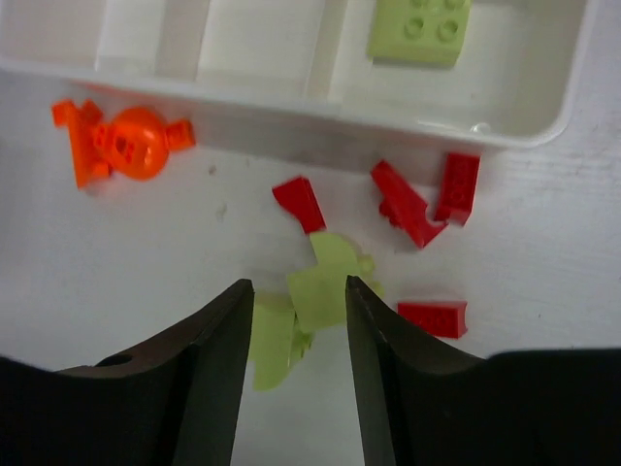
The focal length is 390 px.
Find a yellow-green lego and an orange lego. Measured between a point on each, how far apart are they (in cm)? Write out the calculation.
Yellow-green lego: pixel (423, 31), depth: about 18.6 cm
Orange lego: pixel (132, 145), depth: about 23.4 cm
Offset across the image: about 17.1 cm
Depth offset = 23.4 - 18.6 = 4.8 cm
Total distance = sqrt(offset across the image^2 + depth offset^2) = sqrt(17.1^2 + 4.8^2) = 17.8 cm
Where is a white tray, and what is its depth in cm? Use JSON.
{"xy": [285, 55], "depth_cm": 22.4}
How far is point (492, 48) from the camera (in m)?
0.197
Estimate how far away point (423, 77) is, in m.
0.206
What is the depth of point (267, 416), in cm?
23.7
